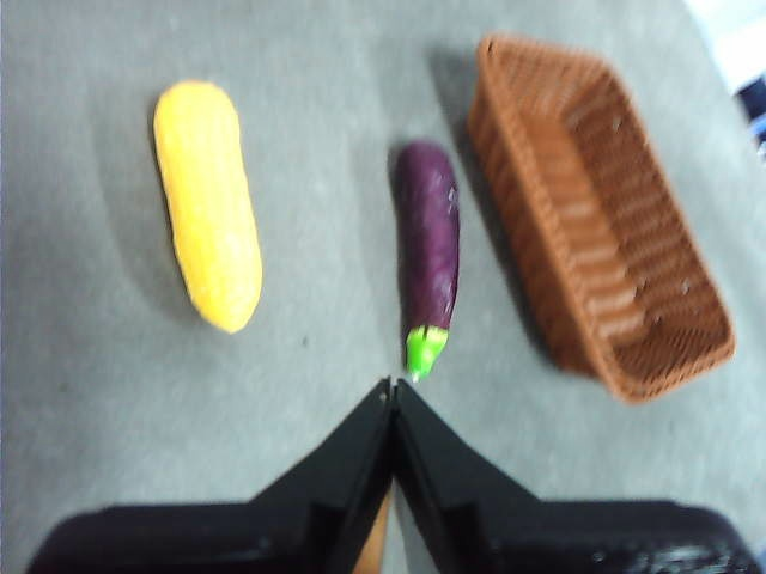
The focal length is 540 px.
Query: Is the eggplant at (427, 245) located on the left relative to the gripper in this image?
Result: No
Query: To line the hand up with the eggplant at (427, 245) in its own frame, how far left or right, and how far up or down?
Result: 23 mm right and 24 mm down
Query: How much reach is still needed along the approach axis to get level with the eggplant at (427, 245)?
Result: Approximately 219 mm
